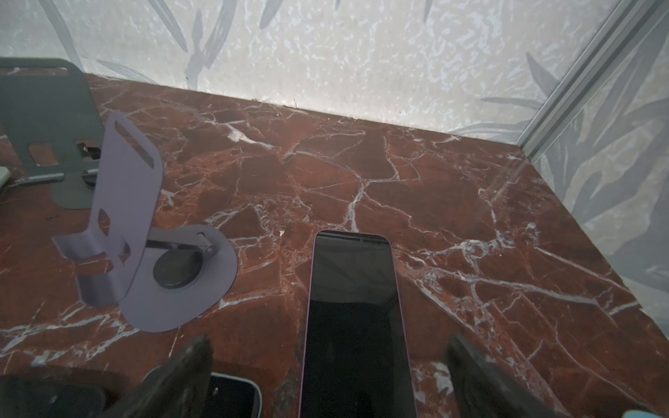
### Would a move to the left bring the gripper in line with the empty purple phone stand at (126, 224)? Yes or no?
Yes

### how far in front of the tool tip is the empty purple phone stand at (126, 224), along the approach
Counting only the direction the gripper points, the empty purple phone stand at (126, 224) is ahead of the jaw tips by 4.5 cm.

